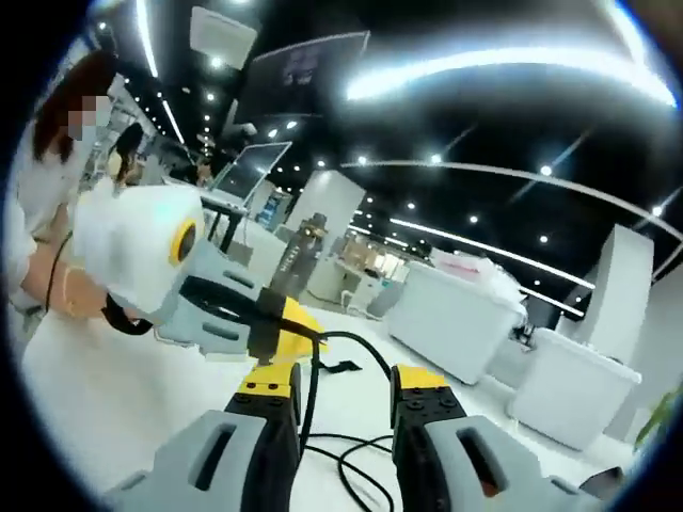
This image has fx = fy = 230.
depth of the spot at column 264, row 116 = 0.69 m
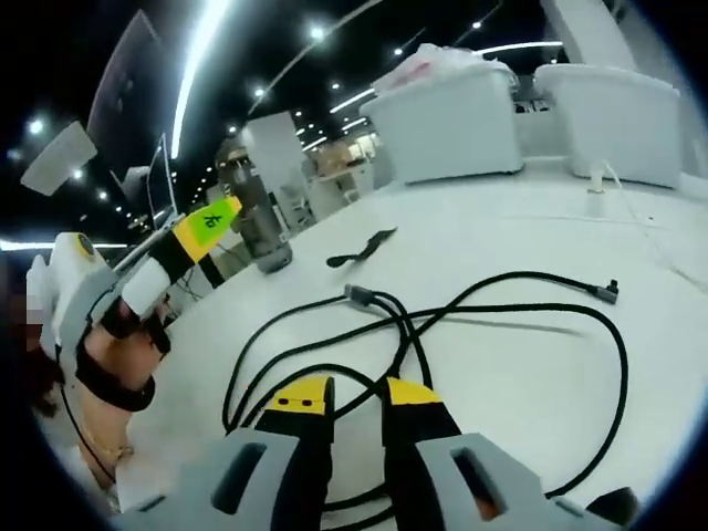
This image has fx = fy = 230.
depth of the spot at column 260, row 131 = 3.98 m
